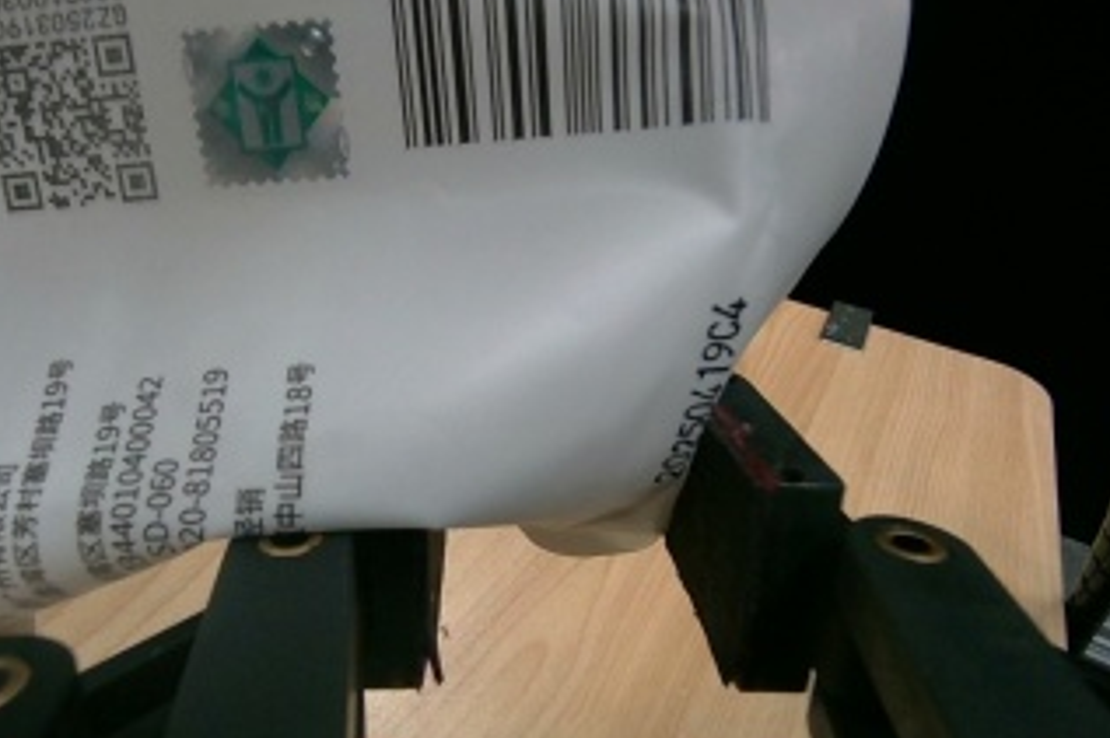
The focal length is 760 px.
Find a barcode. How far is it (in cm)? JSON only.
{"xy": [555, 47], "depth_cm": 6.1}
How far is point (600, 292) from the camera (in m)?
0.064
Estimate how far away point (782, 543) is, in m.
0.070
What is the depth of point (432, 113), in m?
0.064
